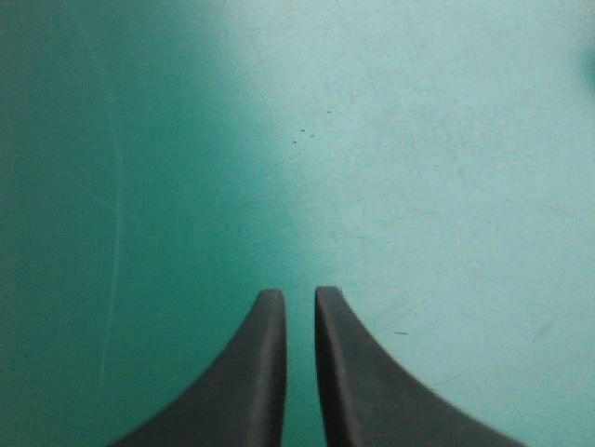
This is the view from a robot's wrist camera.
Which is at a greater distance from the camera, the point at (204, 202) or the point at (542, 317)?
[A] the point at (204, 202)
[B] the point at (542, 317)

A

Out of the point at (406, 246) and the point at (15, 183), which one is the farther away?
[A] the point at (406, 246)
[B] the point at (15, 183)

B

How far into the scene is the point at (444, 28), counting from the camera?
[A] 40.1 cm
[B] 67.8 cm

A

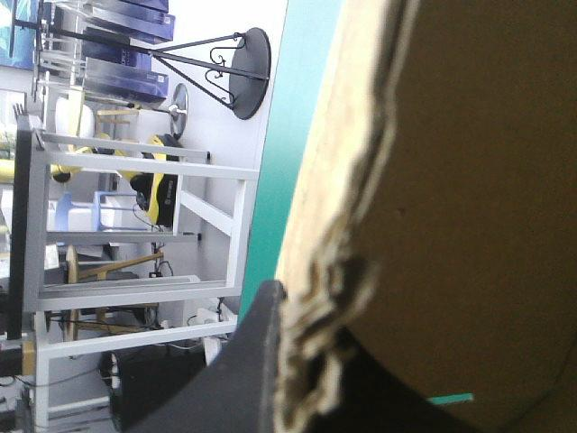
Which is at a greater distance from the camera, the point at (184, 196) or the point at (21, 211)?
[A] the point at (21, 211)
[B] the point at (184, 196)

B

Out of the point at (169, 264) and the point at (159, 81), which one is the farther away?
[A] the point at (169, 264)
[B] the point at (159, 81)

A

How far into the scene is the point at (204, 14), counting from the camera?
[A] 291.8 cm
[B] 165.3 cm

A

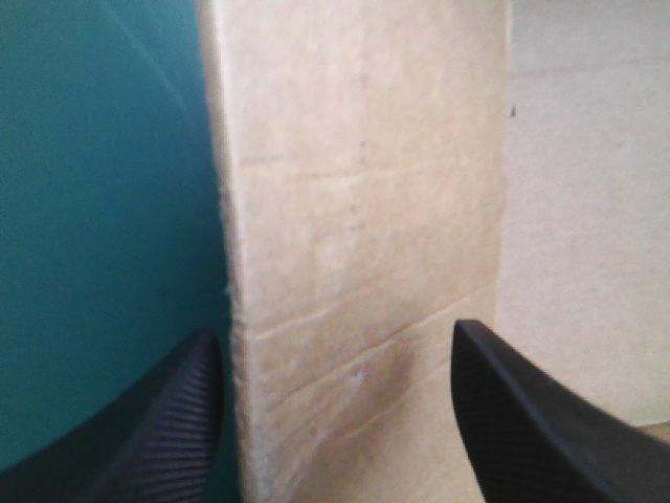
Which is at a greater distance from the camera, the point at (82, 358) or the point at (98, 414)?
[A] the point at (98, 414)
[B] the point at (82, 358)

B

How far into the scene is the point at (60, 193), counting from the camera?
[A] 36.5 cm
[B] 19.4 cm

B

